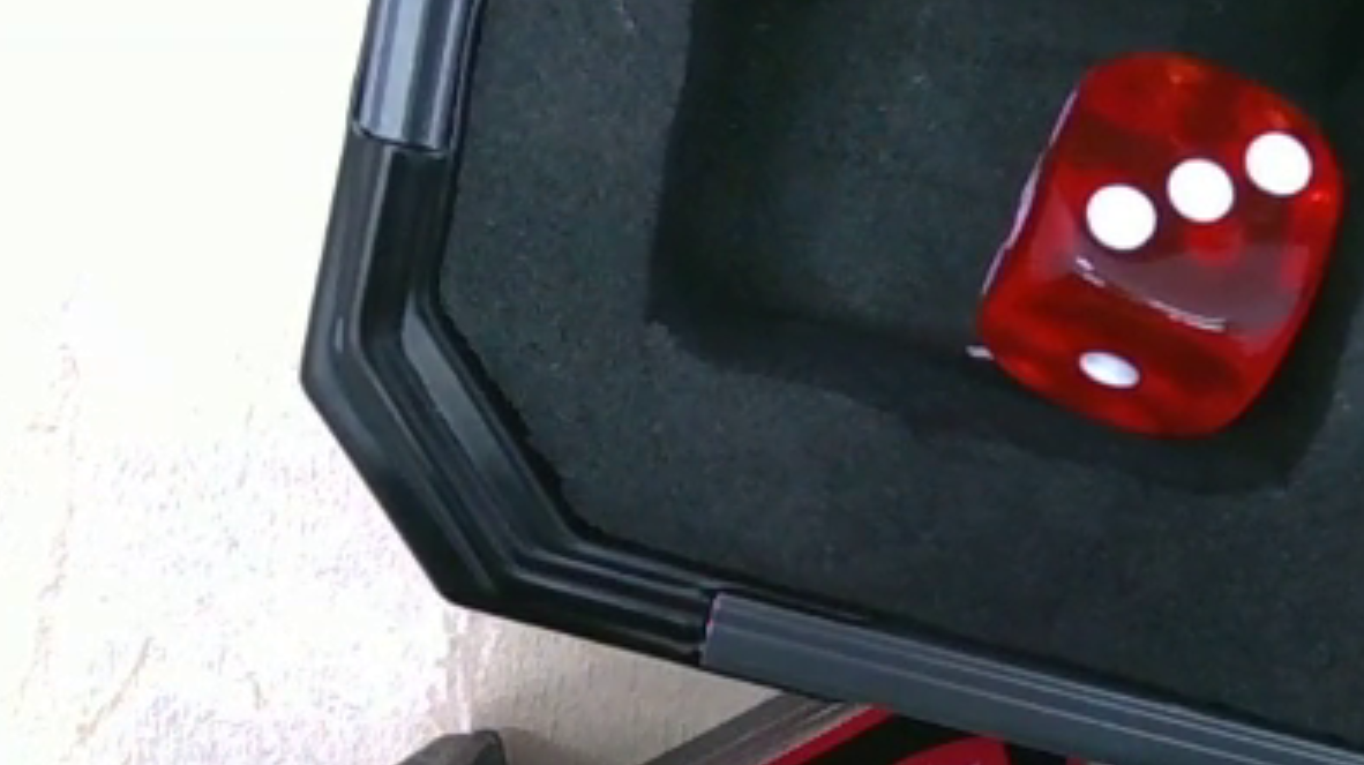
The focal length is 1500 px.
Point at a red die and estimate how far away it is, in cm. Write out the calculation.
Position in the image: (1154, 271)
Edges: (1028, 185), (1306, 310)
Size in the image = sqrt((1306 - 1028)^2 + (310 - 185)^2) = 305 px
True size: about 1.8 cm
Depth = focal length * true size / size in the image = 1500 * 1.8 / 305 = 8.9 cm
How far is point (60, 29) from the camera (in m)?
0.131
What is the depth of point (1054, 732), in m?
0.094
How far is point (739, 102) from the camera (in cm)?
9.6
